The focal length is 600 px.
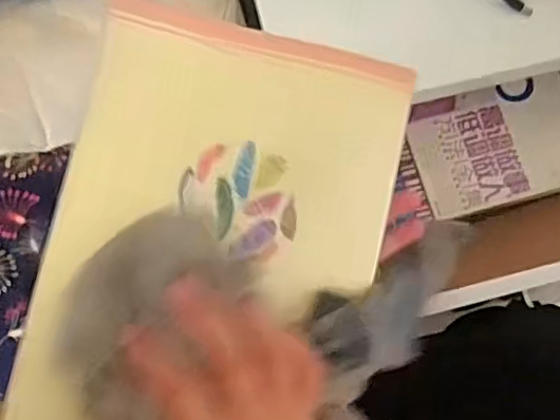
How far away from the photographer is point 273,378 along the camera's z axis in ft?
0.962

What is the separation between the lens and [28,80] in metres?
0.563

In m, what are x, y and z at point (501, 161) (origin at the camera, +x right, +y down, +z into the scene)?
(0.214, -0.045, 0.567)

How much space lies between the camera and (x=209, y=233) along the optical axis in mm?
341

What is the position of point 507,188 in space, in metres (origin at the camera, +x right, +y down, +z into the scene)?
(0.218, -0.020, 0.559)

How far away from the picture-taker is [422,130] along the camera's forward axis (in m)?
0.581

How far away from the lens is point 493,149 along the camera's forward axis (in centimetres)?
57.2

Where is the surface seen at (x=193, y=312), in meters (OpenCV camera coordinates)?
(-0.042, 0.051, 0.294)

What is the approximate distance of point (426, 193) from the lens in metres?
0.559

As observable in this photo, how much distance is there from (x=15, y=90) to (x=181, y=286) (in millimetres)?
351

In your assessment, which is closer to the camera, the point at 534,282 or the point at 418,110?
the point at 534,282

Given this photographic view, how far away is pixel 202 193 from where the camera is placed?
34.5 cm

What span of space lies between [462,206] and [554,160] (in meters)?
0.103

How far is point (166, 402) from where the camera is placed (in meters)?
0.276

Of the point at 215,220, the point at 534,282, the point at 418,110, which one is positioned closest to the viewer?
the point at 215,220

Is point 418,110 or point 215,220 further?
point 418,110

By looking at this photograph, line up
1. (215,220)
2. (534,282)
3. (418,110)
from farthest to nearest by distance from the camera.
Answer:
(418,110)
(534,282)
(215,220)

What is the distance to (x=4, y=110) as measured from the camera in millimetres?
558

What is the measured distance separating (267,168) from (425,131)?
27.5cm

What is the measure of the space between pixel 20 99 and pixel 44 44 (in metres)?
0.056

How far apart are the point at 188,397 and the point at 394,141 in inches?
7.90

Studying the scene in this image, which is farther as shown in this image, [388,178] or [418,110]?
[418,110]

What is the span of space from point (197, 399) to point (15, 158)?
35.3 centimetres
